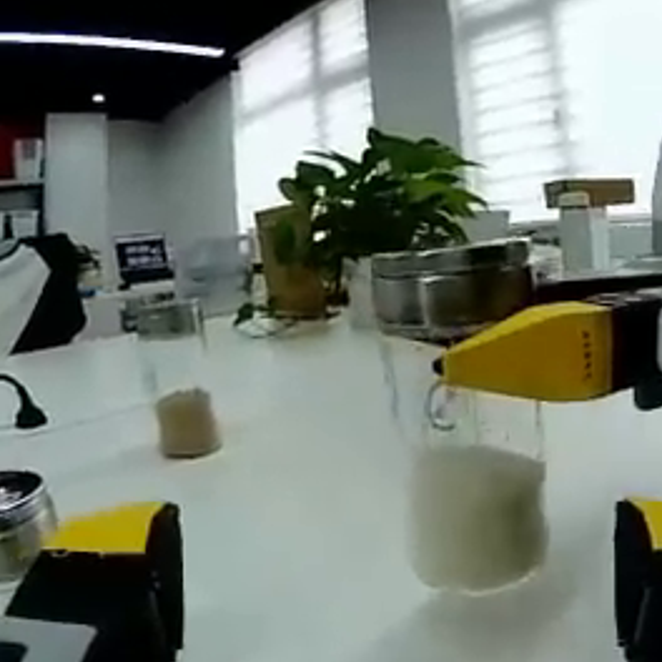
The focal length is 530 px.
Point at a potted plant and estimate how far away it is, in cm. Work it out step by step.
Location: (394, 199)
Opposite edges: (276, 255), (460, 159)
Apparent size = sqrt((460 - 276)^2 + (255 - 159)^2) = 208 px
Real size: about 37.7 cm
Distance = focal length * real size / apparent size = 530 * 37.7 / 208 = 96.1 cm
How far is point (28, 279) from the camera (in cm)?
99.2
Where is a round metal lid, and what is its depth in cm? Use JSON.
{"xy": [3, 500], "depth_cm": 11.9}
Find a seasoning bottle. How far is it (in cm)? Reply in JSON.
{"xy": [171, 337], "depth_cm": 37.2}
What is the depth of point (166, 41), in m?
3.448
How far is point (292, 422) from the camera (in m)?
0.465
